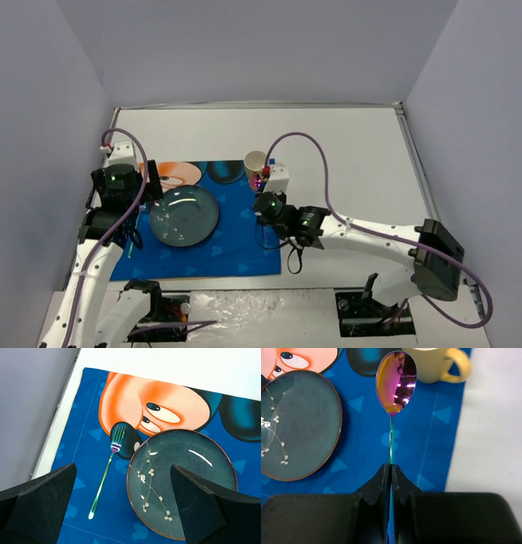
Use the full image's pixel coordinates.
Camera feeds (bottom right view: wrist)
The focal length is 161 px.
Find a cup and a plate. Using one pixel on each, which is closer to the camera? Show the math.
Cup: at (437, 365), depth ≈ 21.4 cm
Plate: at (298, 425), depth ≈ 32.0 cm
Compare the depths: 21.4 < 32.0
Answer: cup
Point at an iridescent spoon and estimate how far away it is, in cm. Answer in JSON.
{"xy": [395, 383], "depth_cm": 13.2}
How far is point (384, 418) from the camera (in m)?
0.285
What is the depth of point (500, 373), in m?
0.258
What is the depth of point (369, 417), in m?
0.291
